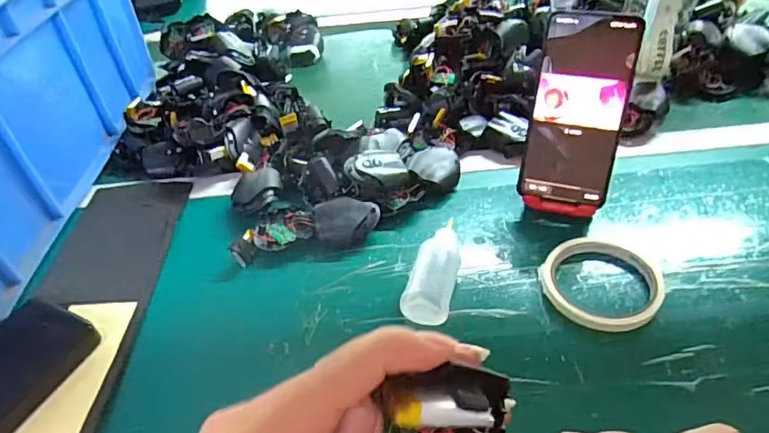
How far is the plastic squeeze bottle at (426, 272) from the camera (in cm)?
42.8
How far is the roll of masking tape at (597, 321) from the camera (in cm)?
41.9
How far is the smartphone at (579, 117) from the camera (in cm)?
44.6
